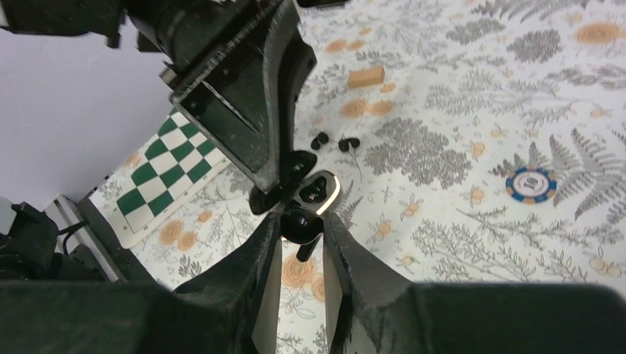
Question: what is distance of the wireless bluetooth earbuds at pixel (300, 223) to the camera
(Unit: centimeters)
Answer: Looks like 14.1 centimeters.

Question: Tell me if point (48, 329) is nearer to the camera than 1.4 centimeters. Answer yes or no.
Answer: No

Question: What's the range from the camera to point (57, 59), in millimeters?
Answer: I'd say 619 millimeters.

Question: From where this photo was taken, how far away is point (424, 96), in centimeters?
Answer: Somewhere near 46.2 centimeters.

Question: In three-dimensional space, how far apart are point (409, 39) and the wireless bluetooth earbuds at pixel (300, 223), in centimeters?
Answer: That's roughly 49.5 centimeters.

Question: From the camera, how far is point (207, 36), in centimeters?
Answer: Depth: 22.9 centimeters.

